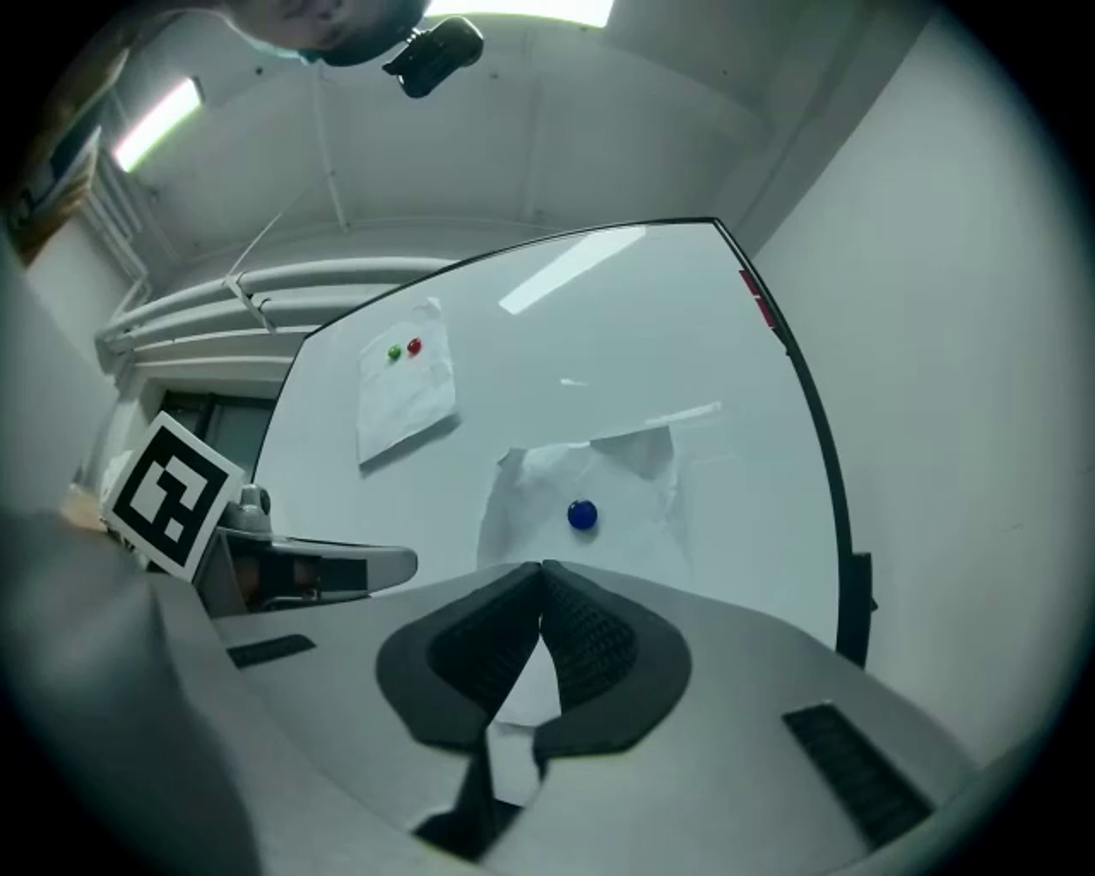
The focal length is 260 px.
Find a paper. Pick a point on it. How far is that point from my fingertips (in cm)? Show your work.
Where the fingertips would meet: at (531, 555), depth ~ 10.7 cm
Paper: at (625, 473), depth ~ 25.3 cm
Forward = object depth - fingertip depth = 25.3 - 10.7 = 14.6 cm
Right of the fingertips ~ 8.5 cm
Down from the fingertips ~ -1.3 cm
Straight-line distance = sqrt(forward**2 + right**2 + down**2) = sqrt(14.6**2 + 8.5**2 + (-1.3)**2) = 16.9 cm
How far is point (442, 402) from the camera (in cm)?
34.7
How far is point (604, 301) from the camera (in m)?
0.34
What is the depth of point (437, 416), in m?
0.34
